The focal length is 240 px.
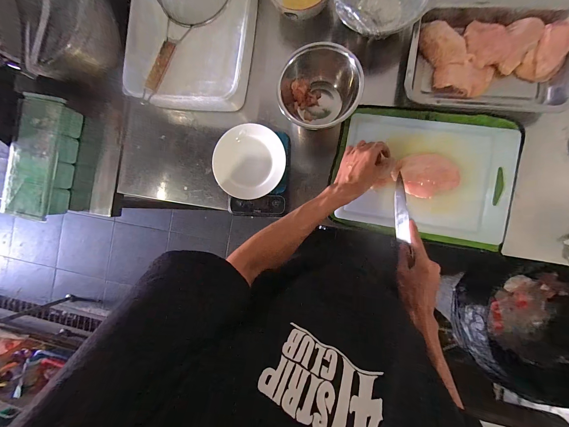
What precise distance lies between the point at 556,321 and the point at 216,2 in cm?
142.6

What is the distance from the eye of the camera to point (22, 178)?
61.4 cm

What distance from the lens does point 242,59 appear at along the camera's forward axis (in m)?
0.53

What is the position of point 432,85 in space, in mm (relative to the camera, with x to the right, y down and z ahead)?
(329, -283, 539)

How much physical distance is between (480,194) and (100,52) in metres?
0.92

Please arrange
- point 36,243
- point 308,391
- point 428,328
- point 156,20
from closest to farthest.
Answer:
point 308,391 → point 428,328 → point 156,20 → point 36,243

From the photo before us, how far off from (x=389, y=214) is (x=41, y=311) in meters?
2.21

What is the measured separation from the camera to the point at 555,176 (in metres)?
0.52

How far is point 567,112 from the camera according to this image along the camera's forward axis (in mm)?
511

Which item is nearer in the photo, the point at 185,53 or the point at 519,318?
the point at 185,53

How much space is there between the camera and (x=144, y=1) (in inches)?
22.47

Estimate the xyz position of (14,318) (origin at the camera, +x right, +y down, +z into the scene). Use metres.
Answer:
(-1.411, 0.549, 1.272)

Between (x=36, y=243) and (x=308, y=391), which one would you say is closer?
(x=308, y=391)

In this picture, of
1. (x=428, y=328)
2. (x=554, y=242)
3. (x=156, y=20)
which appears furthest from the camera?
(x=156, y=20)

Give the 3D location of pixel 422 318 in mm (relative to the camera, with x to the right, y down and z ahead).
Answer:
(231, 174, 403)

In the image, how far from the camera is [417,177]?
20.26 inches

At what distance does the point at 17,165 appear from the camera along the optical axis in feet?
2.01

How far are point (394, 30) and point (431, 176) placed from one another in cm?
31.1

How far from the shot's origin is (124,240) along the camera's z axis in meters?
1.71

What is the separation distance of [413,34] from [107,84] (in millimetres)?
728

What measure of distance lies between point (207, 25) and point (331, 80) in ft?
0.98

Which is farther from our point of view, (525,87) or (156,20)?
(156,20)

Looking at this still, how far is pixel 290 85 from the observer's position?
55.4cm
